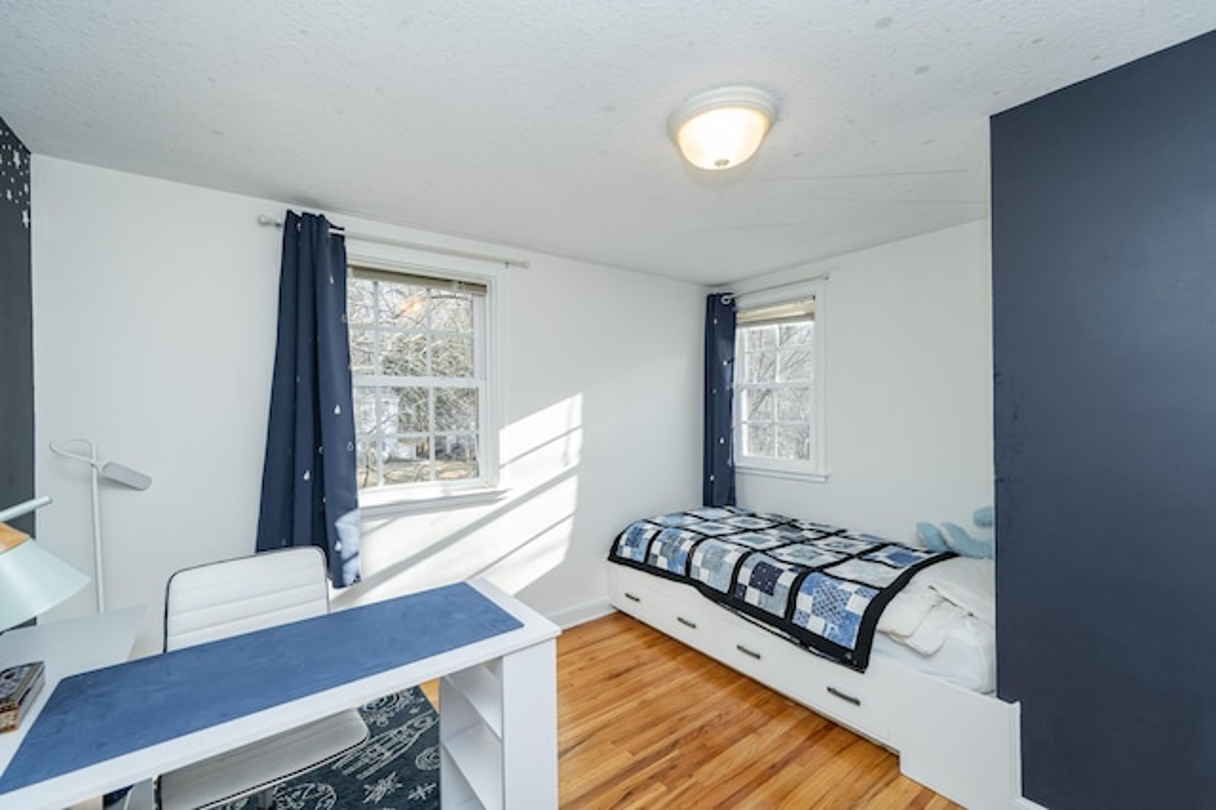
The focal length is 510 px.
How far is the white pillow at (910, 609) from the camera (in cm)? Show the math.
Edges: (928, 585), (885, 633)
Physical size ≈ 25.9 cm
Apparent size = √((928 − 885)² + (633 − 585)²) = 64 px
Distance from the camera = focal length × physical size ÷ apparent size = 510 × 25.9 ÷ 64 = 206.4 cm
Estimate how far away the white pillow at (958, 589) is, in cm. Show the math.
Edges: (917, 574), (995, 621)
Physical size ≈ 39.4 cm
Apparent size = √((995 − 917)² + (621 − 574)²) = 91 px
Distance from the camera = focal length × physical size ÷ apparent size = 510 × 39.4 ÷ 91 = 220.8 cm
